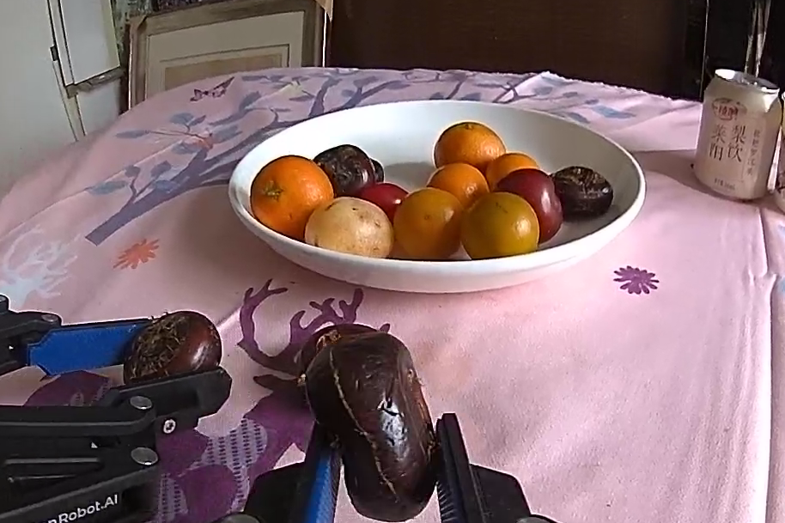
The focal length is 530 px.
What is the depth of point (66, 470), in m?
0.105
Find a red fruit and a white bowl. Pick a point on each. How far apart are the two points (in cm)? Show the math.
Red fruit: at (530, 185), depth ≈ 25.7 cm
White bowl: at (401, 135), depth ≈ 40.6 cm
Offset in the image plane ≈ 9.4 cm
Depth offset = 40.6 - 25.7 = 14.9 cm
Distance = √(offset in the image plane² + depth offset²) = √(9.4² + 14.9²) = 17.6 cm
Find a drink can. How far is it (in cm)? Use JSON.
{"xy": [739, 119], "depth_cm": 29.9}
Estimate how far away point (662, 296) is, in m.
0.250
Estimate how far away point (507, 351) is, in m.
0.228
